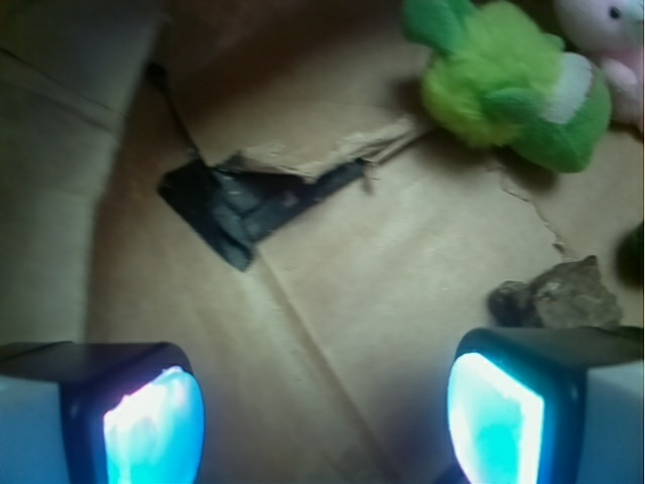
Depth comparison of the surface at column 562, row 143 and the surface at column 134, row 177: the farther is the surface at column 134, row 177.
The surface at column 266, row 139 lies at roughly 131 millimeters from the camera.
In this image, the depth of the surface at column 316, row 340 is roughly 117 millimeters.
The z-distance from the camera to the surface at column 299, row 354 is 116 millimeters.
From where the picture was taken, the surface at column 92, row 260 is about 132 millimeters away.
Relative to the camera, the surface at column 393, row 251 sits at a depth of 120 millimeters.
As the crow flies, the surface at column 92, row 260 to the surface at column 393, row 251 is 119 millimeters.
